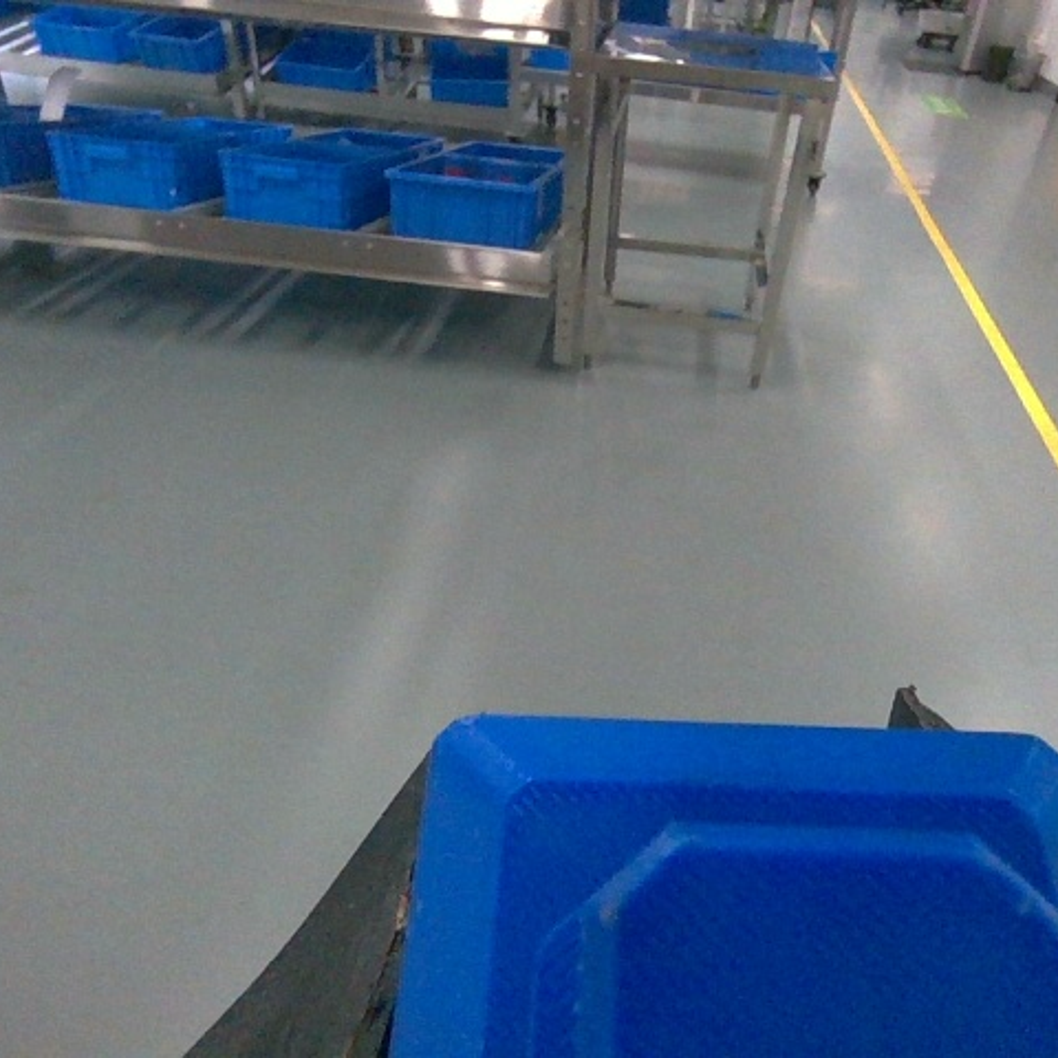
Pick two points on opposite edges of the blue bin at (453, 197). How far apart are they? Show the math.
Real size ≈ 36.0 cm
Opposite edges: (391, 191), (544, 208)
Size in pixels = √((544 − 391)² + (208 − 191)²) = 154 px
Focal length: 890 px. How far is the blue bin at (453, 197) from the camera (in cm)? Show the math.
Depth = focal length × real size / size in pixels = 890 × 36.0 / 154 = 208.1 cm
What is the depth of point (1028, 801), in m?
0.07
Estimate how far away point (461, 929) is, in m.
0.06
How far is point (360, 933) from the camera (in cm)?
6.4
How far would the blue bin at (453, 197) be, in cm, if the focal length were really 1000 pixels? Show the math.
Depth = focal length × real size / size in pixels = 1000 × 36.0 / 154 = 233.8 cm
